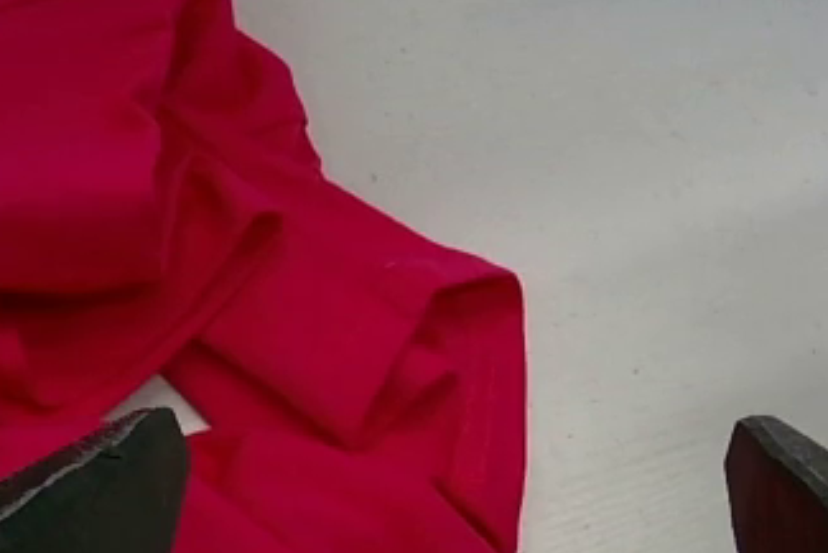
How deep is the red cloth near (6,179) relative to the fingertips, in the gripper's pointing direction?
Approximately 10.5 cm
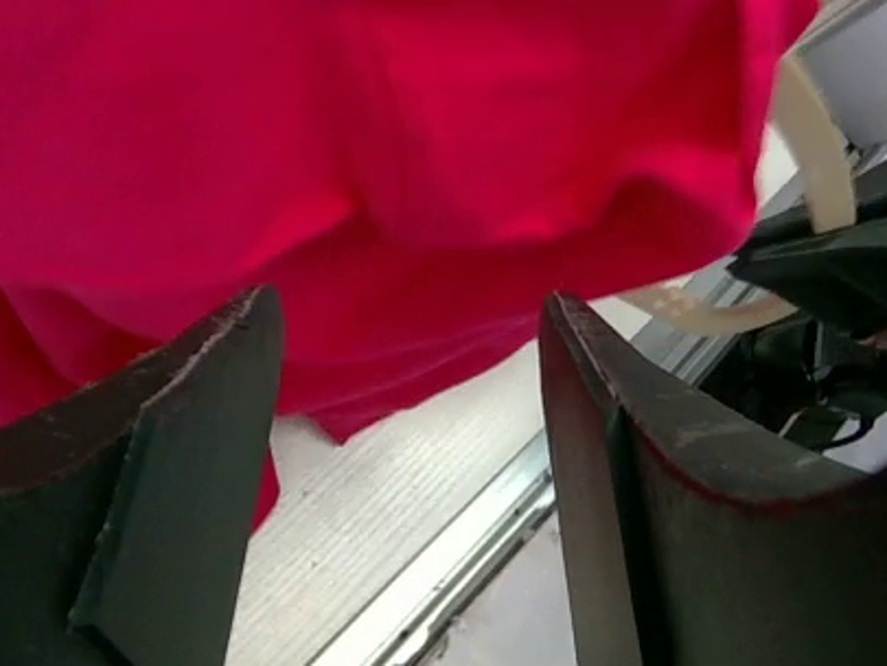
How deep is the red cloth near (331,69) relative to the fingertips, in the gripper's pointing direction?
Approximately 6.4 cm
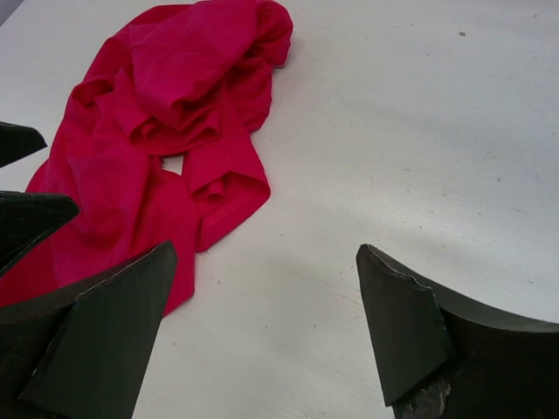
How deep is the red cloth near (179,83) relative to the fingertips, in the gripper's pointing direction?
Approximately 23.6 cm
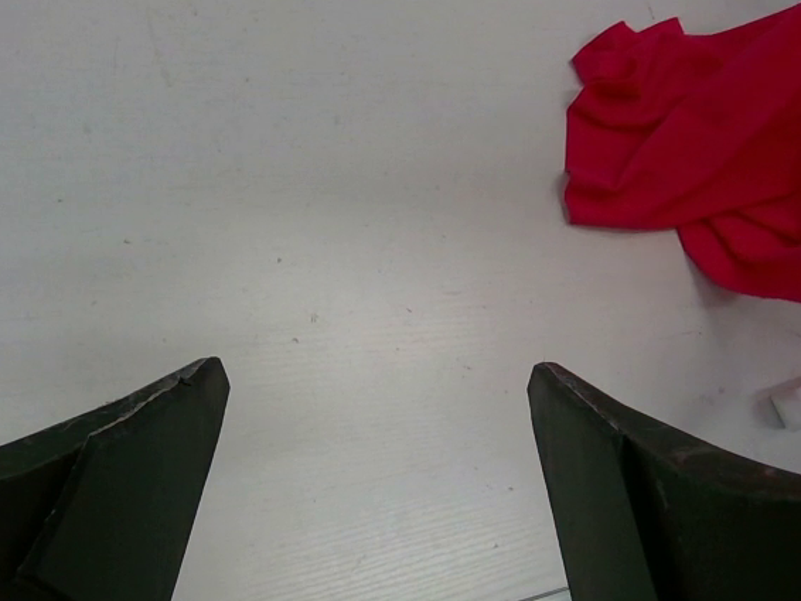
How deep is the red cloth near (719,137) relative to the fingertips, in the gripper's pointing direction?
Approximately 31.5 cm
